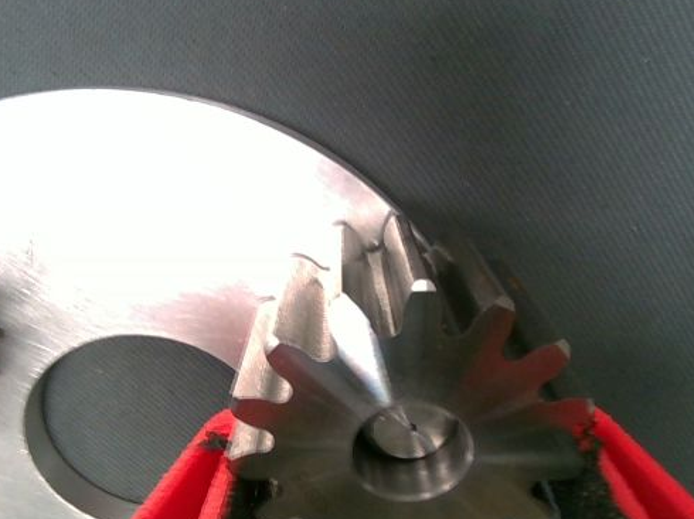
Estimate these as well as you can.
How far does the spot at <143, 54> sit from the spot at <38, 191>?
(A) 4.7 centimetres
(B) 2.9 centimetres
B
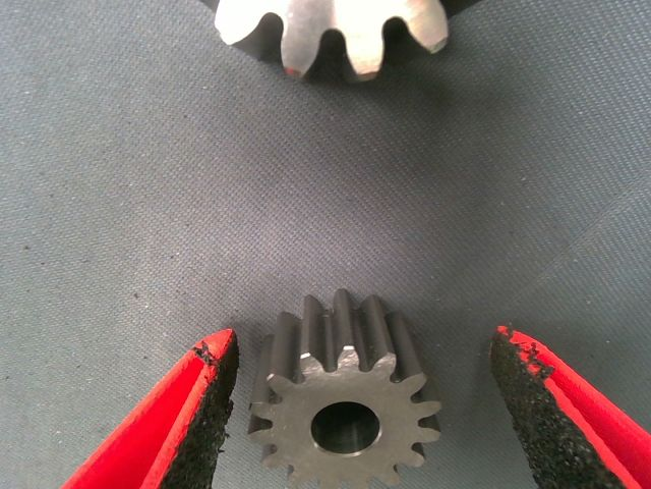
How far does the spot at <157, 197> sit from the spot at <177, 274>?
2.0 centimetres
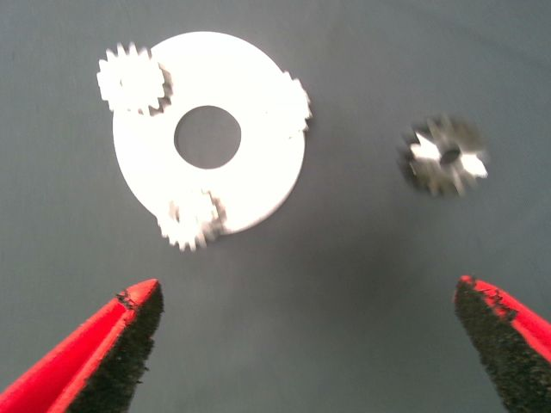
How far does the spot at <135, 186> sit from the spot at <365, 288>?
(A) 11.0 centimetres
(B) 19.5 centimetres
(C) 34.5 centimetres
B
